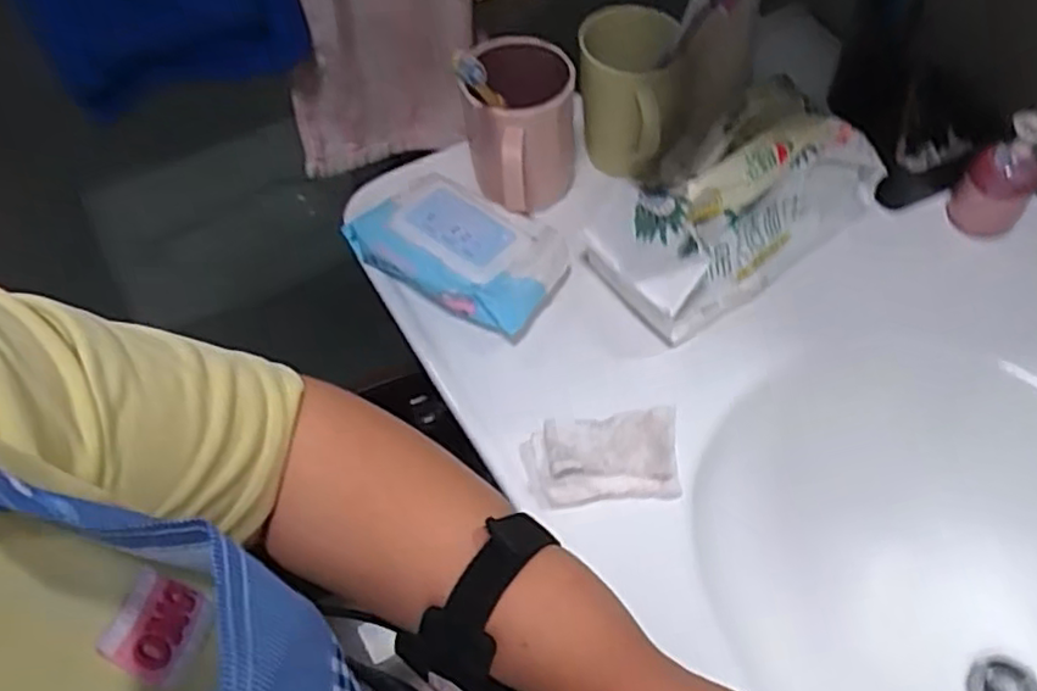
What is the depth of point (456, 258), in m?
0.560
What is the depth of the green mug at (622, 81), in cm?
61.3
